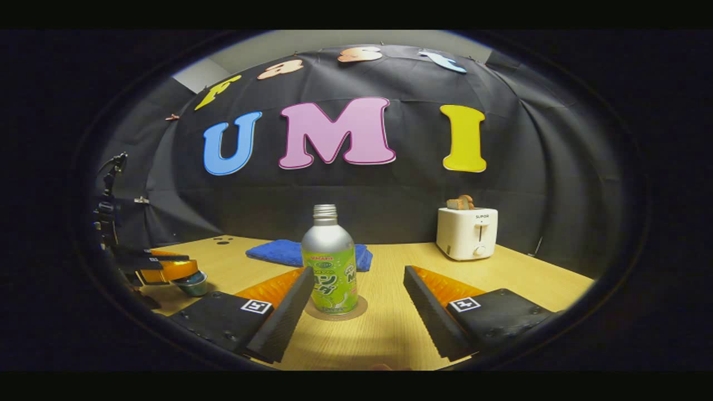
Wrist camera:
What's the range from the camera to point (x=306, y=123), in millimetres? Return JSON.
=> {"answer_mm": 520}
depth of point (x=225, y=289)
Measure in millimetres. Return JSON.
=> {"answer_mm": 235}
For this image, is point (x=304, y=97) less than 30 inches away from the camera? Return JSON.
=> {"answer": true}
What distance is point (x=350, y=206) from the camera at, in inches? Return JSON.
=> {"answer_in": 22.3}
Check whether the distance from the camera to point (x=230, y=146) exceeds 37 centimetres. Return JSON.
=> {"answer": true}
